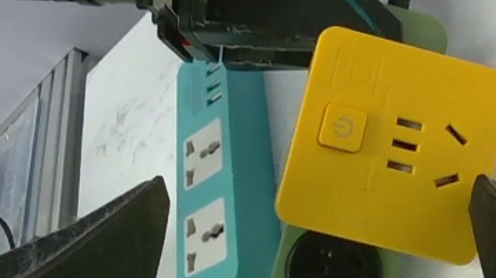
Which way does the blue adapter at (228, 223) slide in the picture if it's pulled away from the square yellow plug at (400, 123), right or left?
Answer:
Left
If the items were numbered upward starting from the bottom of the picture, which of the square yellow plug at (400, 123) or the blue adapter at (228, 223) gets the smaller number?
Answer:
The blue adapter
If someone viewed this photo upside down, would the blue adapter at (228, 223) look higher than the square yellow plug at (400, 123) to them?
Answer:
Yes
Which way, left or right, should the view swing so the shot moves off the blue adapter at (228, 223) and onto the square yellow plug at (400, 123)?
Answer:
Right
